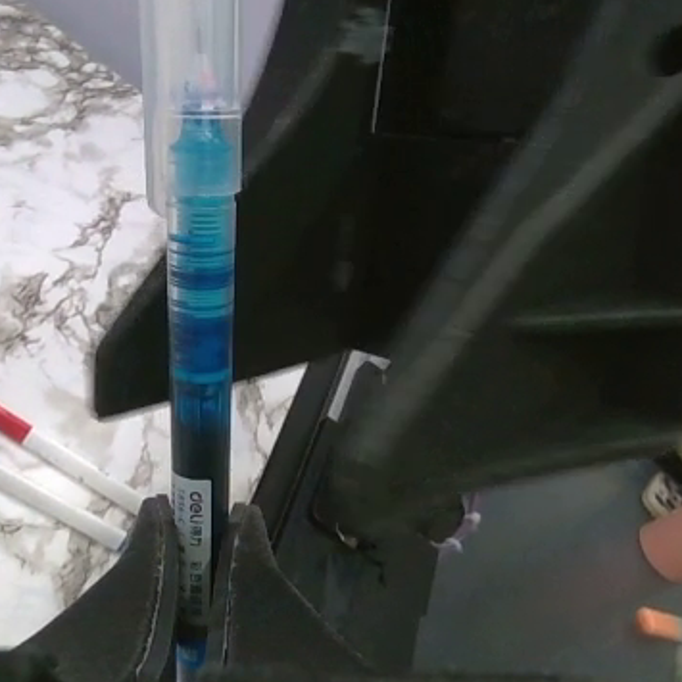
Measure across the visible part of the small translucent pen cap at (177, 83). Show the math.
Real span ~ 1.2 cm
Opposite edges: (142, 84), (238, 83)
Span in pixels = sqrt((238 - 142)**2 + (84 - 83)**2) = 96 px
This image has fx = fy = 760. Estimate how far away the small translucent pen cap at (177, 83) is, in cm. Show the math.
Depth = focal length * real span / span in pixels = 760 * 1.2 / 96 = 9.5 cm
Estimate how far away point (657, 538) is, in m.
0.749
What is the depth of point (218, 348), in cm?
10.9
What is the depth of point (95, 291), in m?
0.552
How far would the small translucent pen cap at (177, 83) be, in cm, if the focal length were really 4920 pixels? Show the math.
Depth = focal length * real span / span in pixels = 4920 * 1.2 / 96 = 61.5 cm
